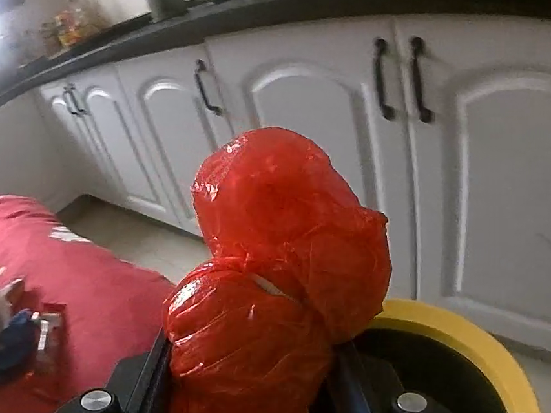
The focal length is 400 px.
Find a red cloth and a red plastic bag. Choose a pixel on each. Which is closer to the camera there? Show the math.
Red cloth: pixel (115, 300), depth ≈ 34.5 cm
Red plastic bag: pixel (294, 280), depth ≈ 10.3 cm
Depths: 10.3 < 34.5
Closer: red plastic bag
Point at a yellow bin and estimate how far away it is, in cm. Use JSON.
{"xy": [402, 315], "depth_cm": 31.8}
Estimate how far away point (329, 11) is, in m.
0.515
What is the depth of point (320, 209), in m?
0.114
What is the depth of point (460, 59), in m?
0.441
